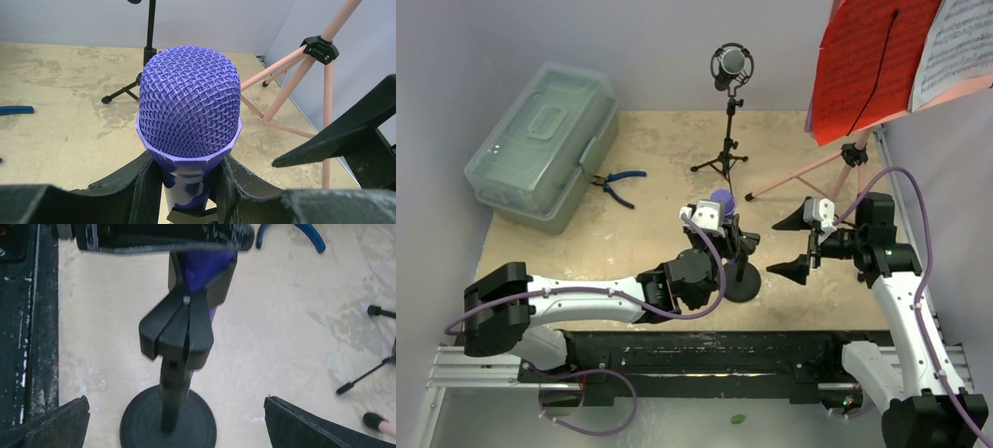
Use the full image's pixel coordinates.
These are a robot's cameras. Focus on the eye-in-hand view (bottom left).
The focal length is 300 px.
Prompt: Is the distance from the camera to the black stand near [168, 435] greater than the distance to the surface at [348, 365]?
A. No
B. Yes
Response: A.

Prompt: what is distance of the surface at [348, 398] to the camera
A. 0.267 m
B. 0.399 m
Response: B.

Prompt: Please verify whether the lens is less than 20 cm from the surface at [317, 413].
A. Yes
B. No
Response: B.

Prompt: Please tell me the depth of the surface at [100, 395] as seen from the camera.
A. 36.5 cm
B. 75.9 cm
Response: A.

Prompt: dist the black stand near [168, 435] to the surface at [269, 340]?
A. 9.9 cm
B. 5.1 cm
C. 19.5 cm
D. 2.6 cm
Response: C.

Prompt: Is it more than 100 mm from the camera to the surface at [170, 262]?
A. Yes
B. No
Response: A.

